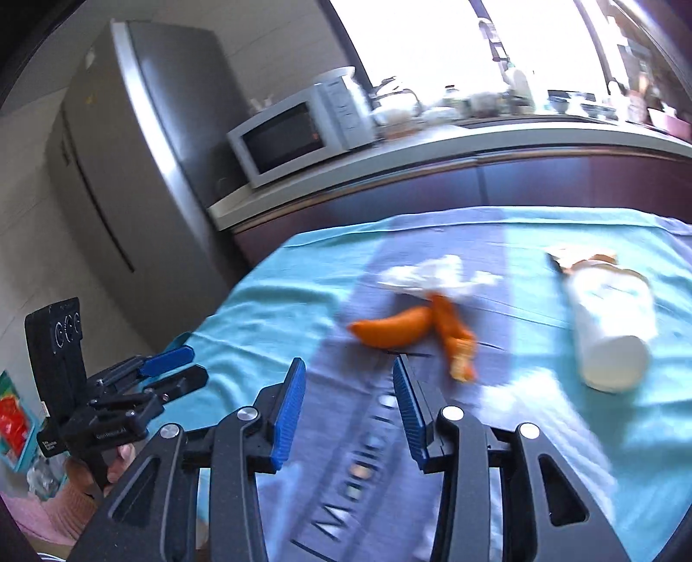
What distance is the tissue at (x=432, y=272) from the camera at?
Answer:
Approx. 21.9 cm
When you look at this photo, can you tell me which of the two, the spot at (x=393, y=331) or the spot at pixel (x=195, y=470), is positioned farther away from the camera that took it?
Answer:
The spot at (x=393, y=331)
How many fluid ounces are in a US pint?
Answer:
16 US fluid ounces
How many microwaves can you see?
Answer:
Just one
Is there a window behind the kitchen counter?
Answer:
Yes, there's a bright window behind it.
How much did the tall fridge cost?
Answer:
I can't tell from a photo
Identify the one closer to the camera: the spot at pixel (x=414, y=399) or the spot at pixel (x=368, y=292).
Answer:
The spot at pixel (x=414, y=399)
